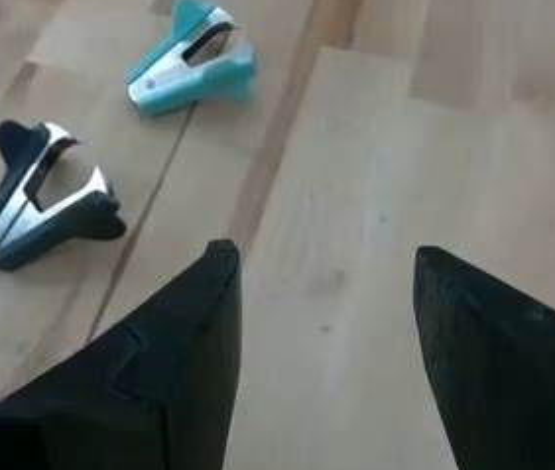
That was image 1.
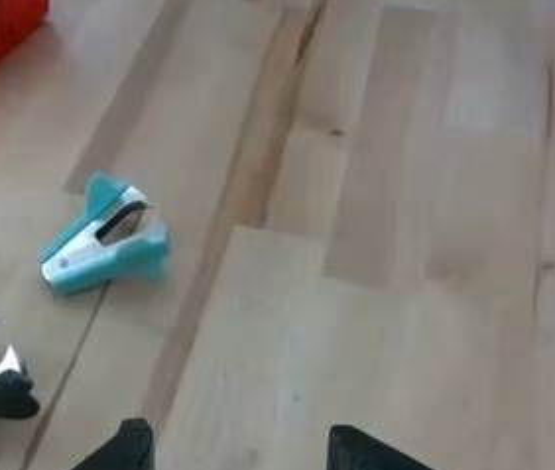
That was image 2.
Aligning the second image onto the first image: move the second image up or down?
Up

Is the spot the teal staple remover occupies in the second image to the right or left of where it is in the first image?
Left

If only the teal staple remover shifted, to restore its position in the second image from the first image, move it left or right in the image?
Left

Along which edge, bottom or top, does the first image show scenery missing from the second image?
Bottom

